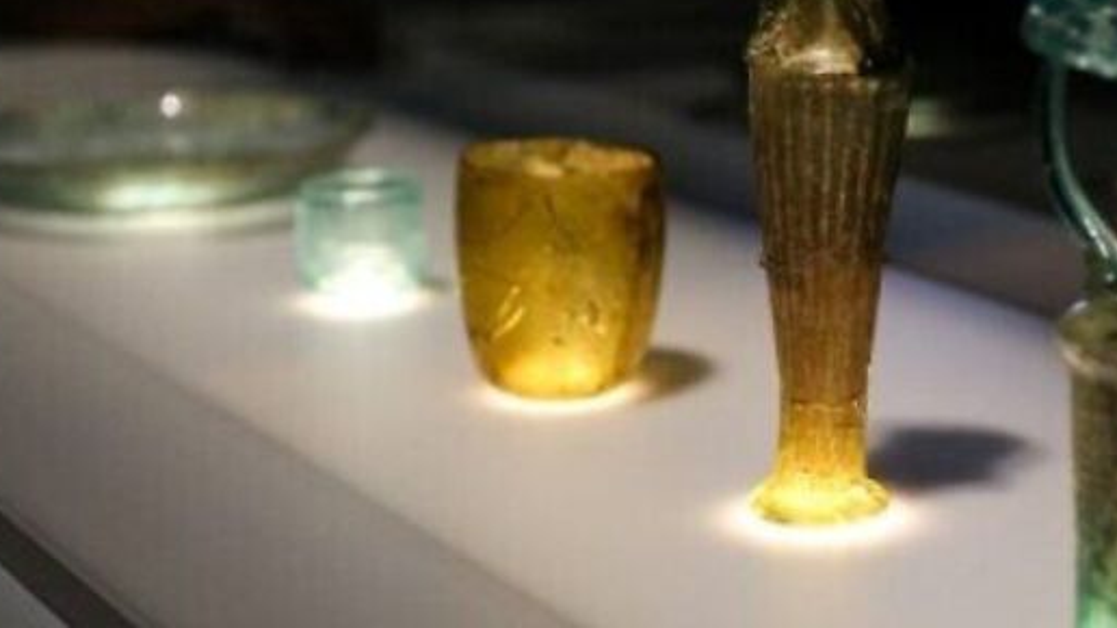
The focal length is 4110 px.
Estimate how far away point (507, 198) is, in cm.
142.5
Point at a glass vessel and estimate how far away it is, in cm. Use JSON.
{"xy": [825, 185], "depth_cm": 128.0}
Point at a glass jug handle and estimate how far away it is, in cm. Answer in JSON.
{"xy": [1070, 191], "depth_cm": 120.5}
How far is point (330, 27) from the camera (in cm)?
223.2
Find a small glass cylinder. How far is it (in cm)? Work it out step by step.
Pixel: (559, 263)
Edge pixels: (557, 139), (559, 397)
Apparent size = √((559 − 557)² + (397 − 139)²) = 258 px
Physical size ≈ 9.0 cm
Distance from the camera = focal length × physical size / apparent size = 4110 × 9.0 / 258 = 143.4 cm
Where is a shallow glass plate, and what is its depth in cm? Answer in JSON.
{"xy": [154, 148], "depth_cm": 182.3}
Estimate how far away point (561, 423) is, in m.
1.445
